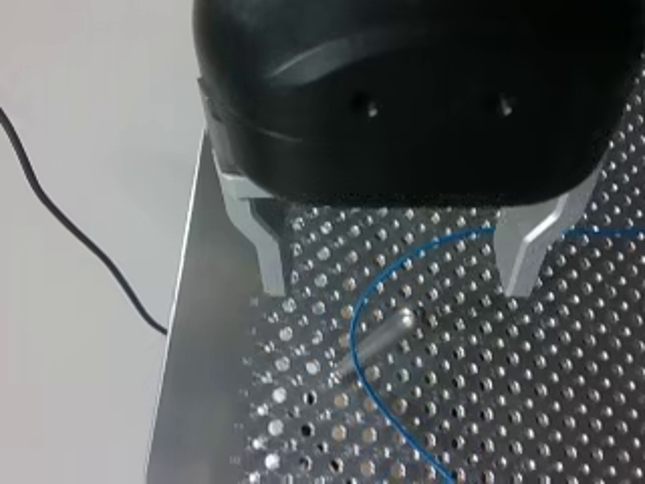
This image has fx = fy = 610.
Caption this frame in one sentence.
A black gripper with two silver fingers hovers over a perforated metal surface with a short metal rod and a blue cable on it.
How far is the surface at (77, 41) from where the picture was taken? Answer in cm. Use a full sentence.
The surface at (77, 41) appears at a camera distance of 45.7 cm.
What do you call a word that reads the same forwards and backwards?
A palindrome
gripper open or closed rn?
It's open, with the fingers well apart.
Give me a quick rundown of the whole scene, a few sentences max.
The wrist camera looks past a black gripper body and two metal fingers at a shiny metal sheet full of holes. A thin blue cable curves across the sheet, near a short silver rod. To the left is a plain pale surface with a dark cable running up to the sheet's edge.
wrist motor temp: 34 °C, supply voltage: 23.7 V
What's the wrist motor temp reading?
34 °C
